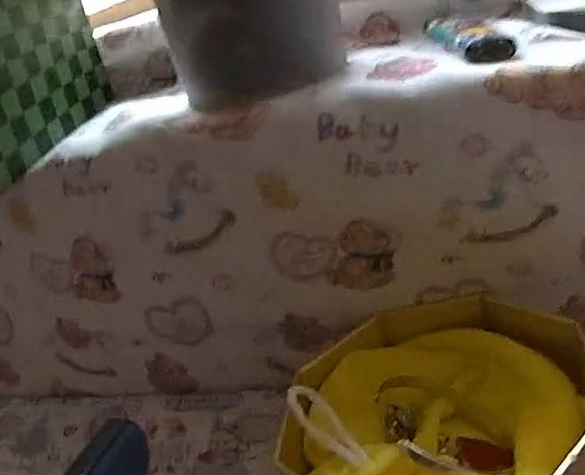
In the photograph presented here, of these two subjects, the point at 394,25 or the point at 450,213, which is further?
the point at 394,25

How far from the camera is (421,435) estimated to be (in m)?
0.184

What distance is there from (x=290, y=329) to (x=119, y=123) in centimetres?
12.6

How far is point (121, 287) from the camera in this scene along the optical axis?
25.0 centimetres

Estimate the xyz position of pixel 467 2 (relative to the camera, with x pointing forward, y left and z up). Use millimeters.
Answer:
(254, -88, 126)

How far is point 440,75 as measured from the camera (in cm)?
18.5

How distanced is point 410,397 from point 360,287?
0.052 m

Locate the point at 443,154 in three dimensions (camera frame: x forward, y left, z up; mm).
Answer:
(186, -54, 30)

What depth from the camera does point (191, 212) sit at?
0.226m

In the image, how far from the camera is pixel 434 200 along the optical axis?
0.196 metres

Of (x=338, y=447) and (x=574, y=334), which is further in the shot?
(x=574, y=334)

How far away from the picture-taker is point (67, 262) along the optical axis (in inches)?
9.76

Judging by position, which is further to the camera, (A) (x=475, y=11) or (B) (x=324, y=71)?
(A) (x=475, y=11)

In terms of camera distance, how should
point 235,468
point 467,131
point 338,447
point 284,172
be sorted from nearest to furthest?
1. point 338,447
2. point 467,131
3. point 284,172
4. point 235,468

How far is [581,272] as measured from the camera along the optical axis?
20.3 cm

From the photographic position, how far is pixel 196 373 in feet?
0.893

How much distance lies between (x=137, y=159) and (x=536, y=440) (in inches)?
7.36

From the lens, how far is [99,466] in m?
0.089

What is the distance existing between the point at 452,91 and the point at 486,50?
0.029 m

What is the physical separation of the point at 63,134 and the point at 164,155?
0.289ft

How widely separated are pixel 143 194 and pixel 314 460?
12.8 centimetres

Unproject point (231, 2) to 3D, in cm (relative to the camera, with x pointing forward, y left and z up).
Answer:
(19.7, 2.6, 9.2)

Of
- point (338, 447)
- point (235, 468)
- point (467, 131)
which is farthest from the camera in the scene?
point (235, 468)
